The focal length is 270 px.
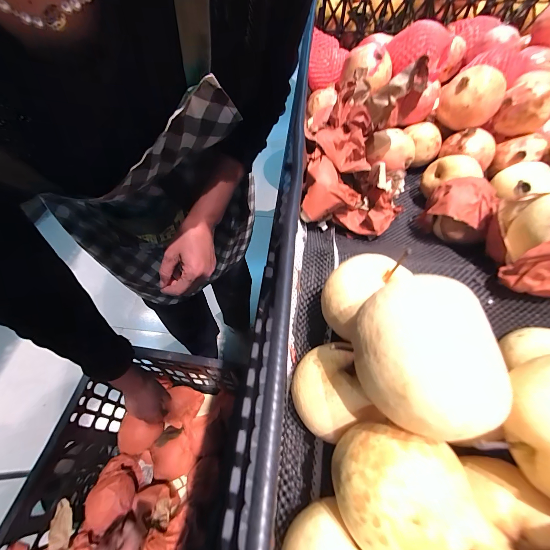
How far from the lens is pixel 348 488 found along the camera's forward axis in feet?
0.54

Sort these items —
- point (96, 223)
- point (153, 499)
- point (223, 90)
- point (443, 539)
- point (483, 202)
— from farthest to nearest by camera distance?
point (153, 499) → point (96, 223) → point (483, 202) → point (223, 90) → point (443, 539)

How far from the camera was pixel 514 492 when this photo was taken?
177mm

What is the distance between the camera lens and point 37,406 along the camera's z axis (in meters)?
0.99

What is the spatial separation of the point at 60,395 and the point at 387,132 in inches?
52.87

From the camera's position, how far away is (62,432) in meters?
0.49

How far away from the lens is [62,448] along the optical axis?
0.49 m

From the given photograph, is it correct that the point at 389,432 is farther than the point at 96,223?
No

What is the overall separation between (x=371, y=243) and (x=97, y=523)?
68.2 centimetres

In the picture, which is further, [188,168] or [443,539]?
[188,168]

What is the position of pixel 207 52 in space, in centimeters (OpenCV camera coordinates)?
(-5.3, -17.4, 20.8)

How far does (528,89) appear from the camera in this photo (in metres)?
0.40

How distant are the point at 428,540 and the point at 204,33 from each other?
351 mm

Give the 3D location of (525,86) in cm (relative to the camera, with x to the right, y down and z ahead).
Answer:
(38.2, -28.7, 40.6)

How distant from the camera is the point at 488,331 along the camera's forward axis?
0.476 ft

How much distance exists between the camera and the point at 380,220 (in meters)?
0.37

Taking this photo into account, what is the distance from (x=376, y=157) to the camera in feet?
1.44

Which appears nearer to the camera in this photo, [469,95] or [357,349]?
[357,349]

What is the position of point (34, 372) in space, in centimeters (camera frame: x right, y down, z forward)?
(-95.0, 38.5, 105.1)

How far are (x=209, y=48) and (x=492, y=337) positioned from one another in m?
0.28

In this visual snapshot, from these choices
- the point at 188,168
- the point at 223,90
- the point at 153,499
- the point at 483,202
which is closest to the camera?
the point at 223,90

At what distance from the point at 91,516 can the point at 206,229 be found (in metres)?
0.57

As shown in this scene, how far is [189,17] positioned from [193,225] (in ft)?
0.73
